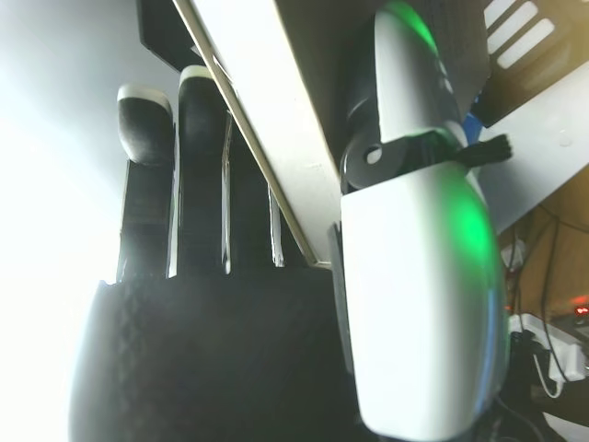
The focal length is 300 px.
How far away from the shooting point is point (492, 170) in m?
0.360

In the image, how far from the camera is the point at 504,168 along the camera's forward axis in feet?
1.149
